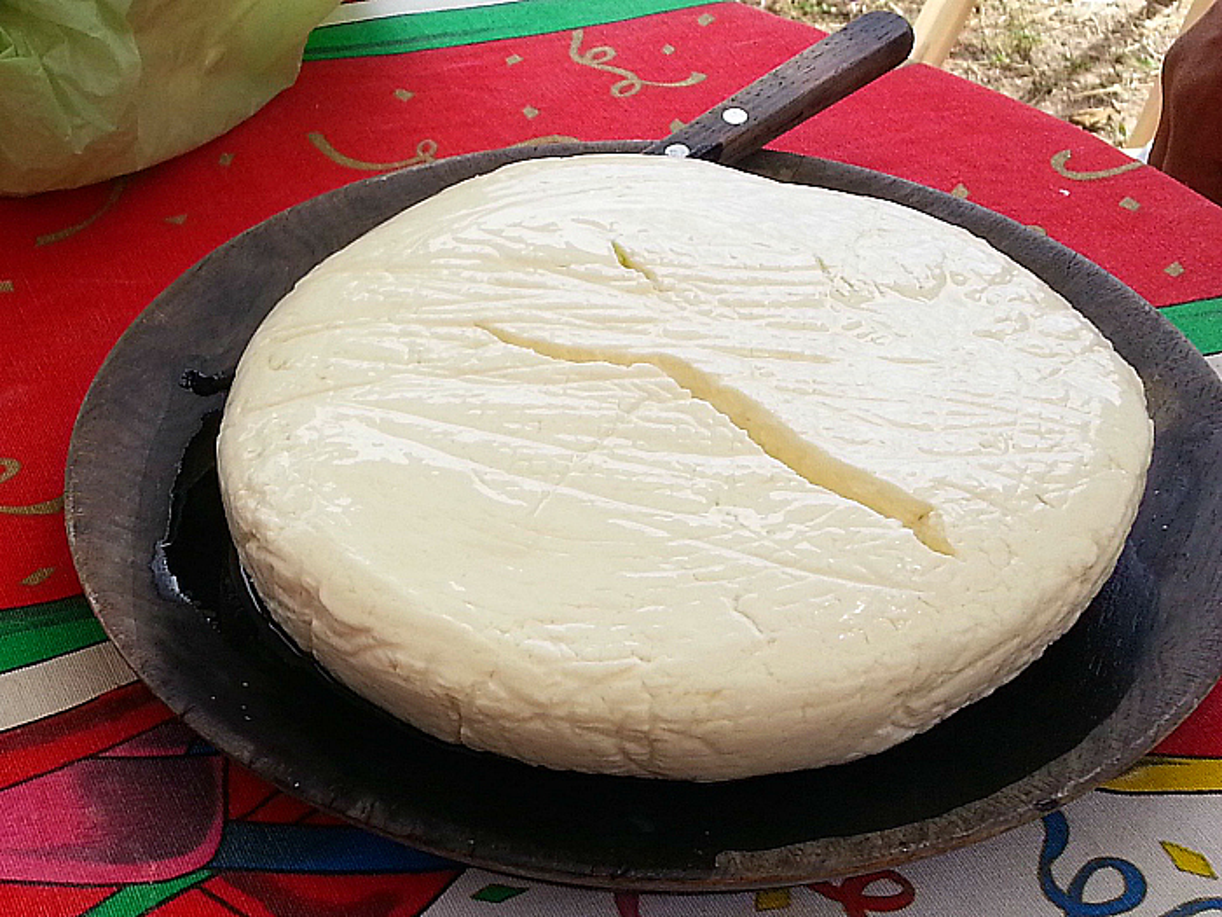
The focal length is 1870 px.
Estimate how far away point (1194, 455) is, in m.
0.559
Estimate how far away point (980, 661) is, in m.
0.483
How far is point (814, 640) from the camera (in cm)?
46.9
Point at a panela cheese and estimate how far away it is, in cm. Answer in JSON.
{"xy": [679, 470], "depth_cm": 49.2}
